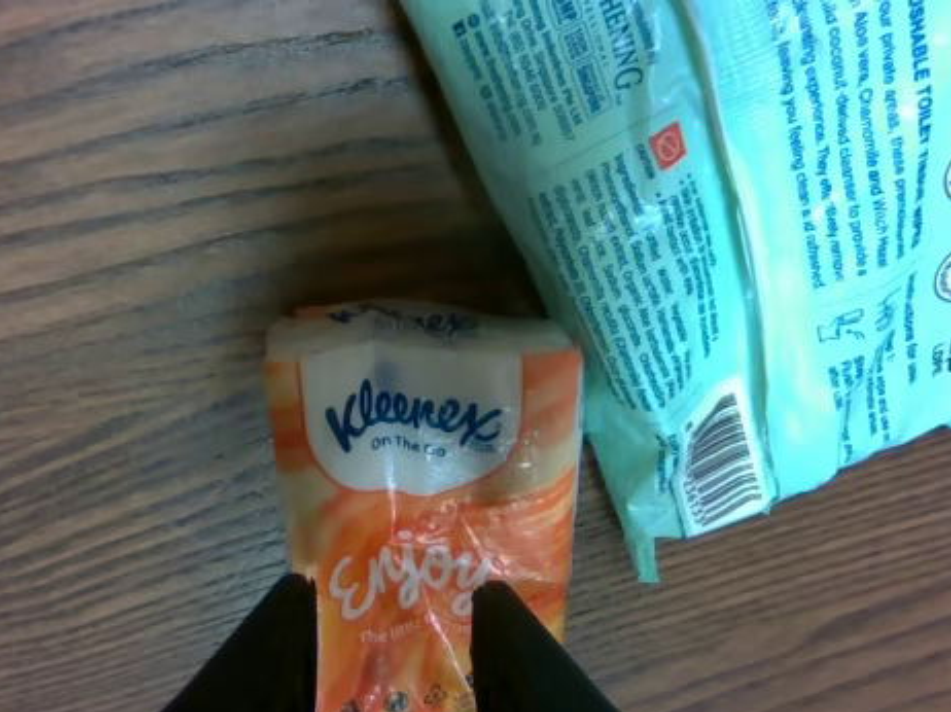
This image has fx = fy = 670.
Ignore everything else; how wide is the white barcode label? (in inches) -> 0.5
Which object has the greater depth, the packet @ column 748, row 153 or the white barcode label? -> white barcode label
